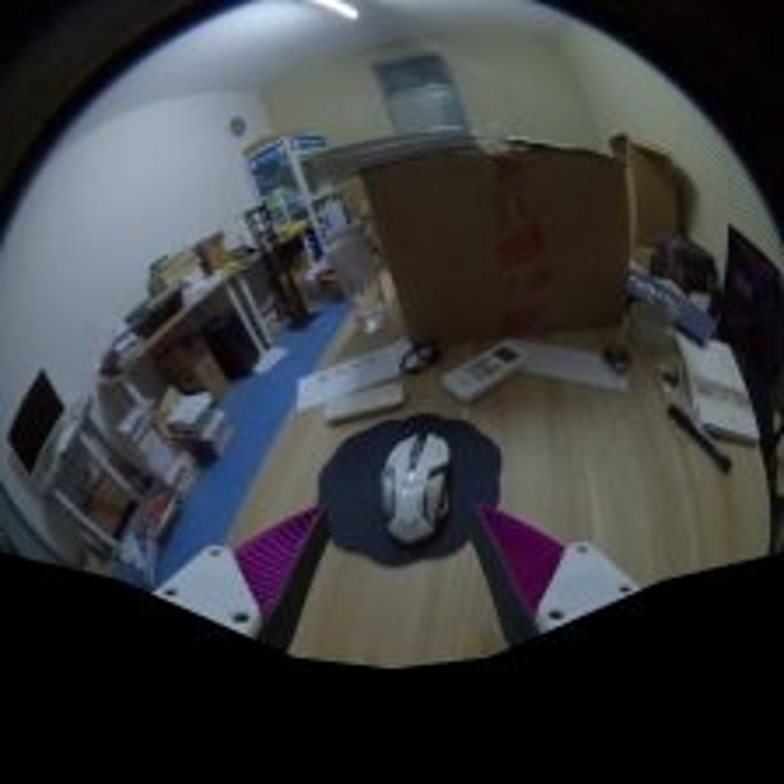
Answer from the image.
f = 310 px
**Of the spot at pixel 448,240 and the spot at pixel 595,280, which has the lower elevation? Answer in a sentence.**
The spot at pixel 595,280 is lower.

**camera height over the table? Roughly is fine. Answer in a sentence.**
It's 0.30 m up.

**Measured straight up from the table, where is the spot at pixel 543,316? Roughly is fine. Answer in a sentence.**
Its height is 0.03 m.

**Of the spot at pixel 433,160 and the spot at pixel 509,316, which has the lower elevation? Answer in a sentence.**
The spot at pixel 509,316 is lower.

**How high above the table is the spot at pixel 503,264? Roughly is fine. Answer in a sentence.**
Its height is 0.13 m.

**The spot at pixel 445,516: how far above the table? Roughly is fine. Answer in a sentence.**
It's 0.00 m up.

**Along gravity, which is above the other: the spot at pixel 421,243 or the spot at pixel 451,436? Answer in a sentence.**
The spot at pixel 421,243 is higher.

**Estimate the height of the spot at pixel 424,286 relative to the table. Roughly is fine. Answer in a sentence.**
It's 0.12 m up.

